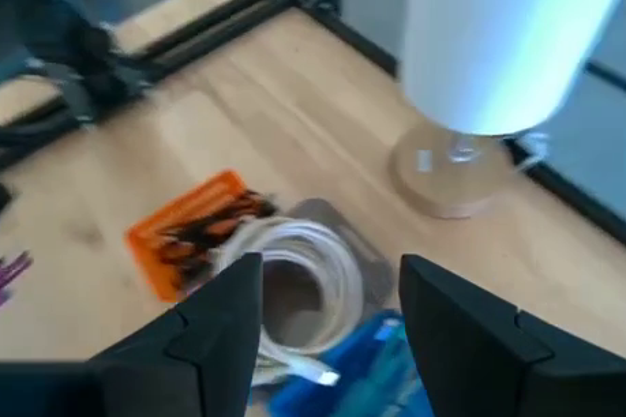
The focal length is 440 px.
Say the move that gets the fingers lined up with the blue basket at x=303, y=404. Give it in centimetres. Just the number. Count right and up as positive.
[-0.2, -28.9]
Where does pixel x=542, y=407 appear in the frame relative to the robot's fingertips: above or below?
below
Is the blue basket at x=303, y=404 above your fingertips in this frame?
no
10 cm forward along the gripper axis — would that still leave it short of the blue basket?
yes
